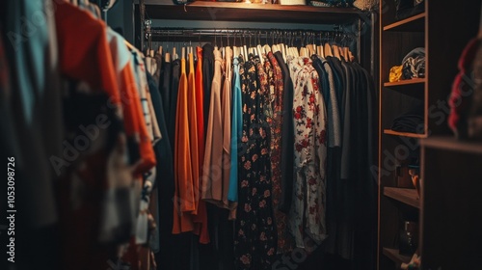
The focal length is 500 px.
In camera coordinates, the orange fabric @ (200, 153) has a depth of 2.726 m.
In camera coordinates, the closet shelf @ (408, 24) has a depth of 2.553 m.
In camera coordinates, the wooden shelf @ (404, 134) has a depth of 2.543 m.
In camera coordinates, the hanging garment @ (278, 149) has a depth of 2.776 m.
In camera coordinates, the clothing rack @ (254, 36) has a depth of 3.037 m.
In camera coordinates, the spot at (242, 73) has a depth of 2.768 m.
